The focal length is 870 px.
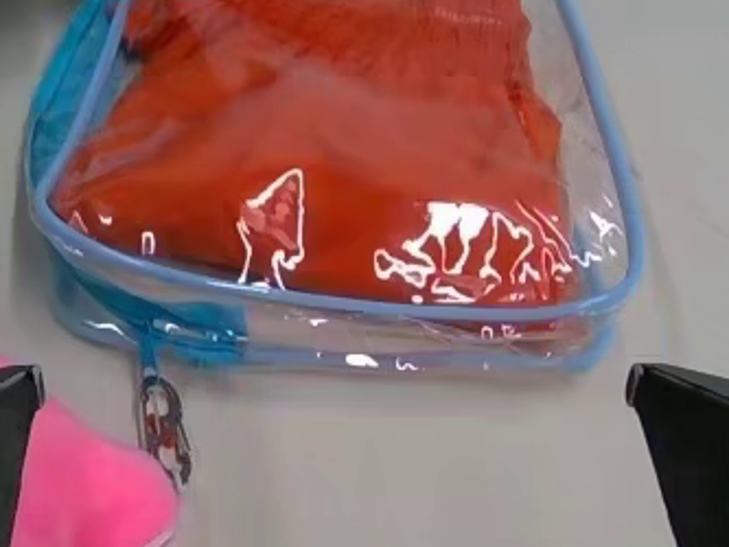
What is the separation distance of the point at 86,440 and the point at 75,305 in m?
0.07

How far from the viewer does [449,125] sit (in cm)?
30.7

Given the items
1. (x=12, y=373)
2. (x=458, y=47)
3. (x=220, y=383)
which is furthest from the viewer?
(x=458, y=47)

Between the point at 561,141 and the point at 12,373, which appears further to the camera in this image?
the point at 561,141

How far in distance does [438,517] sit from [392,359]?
1.99 inches

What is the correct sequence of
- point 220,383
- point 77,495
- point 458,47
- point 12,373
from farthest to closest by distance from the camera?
point 458,47 → point 220,383 → point 77,495 → point 12,373

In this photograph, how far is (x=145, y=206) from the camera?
0.24 meters

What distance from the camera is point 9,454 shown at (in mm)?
87

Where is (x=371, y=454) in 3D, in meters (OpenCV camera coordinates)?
(0.002, 0.051, 0.243)

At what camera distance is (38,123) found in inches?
11.41

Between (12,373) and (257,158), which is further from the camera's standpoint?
(257,158)

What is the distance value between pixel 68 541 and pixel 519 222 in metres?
0.16

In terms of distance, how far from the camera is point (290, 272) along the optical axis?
24.8 cm

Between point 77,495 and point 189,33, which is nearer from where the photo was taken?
point 77,495

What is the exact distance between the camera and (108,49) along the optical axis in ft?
1.09

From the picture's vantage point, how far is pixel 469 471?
24.4 centimetres

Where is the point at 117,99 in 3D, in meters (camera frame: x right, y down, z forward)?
(-0.089, -0.063, 0.310)

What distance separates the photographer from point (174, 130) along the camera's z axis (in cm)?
28.4

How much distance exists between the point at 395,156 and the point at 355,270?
0.05m

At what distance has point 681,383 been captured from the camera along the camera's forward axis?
0.315 feet

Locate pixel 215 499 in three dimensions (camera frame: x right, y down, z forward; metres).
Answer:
(-0.039, 0.060, 0.225)

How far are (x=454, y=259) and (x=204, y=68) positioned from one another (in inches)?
4.86

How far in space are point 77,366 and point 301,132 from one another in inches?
4.05
